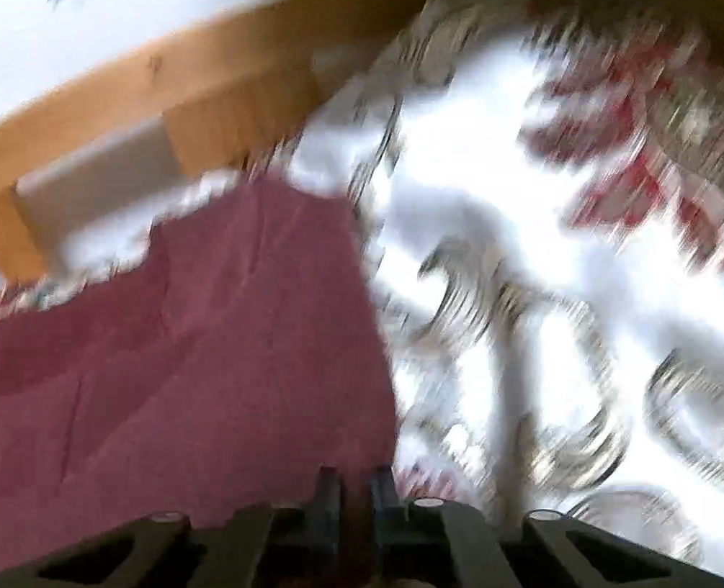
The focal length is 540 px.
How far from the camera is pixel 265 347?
0.638 feet

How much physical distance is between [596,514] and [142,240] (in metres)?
0.34

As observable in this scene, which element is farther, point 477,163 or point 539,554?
point 477,163

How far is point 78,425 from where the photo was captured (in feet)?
0.72

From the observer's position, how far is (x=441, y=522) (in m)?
0.09

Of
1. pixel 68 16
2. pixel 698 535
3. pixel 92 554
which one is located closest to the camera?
pixel 92 554

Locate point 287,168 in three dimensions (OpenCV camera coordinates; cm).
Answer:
(-4.4, -7.7, 31.5)

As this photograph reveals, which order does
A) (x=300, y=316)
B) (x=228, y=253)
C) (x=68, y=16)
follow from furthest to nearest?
1. (x=68, y=16)
2. (x=228, y=253)
3. (x=300, y=316)

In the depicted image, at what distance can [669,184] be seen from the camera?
173 millimetres

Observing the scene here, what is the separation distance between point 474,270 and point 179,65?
287mm

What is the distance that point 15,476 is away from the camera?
0.694 ft

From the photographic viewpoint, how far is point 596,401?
15.0 cm

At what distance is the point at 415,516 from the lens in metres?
0.10

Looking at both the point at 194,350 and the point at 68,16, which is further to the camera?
the point at 68,16

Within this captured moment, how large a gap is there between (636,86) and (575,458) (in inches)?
6.15

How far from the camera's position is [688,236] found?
16.5cm

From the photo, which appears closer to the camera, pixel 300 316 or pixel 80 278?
pixel 300 316

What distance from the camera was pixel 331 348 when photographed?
0.19 metres

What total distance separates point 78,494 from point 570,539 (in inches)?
7.31

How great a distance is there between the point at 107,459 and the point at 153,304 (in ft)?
0.40

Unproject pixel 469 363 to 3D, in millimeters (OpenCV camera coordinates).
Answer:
(38, 24, 187)

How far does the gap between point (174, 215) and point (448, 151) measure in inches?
7.40

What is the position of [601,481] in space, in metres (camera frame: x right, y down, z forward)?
(0.071, 0.053, 0.138)
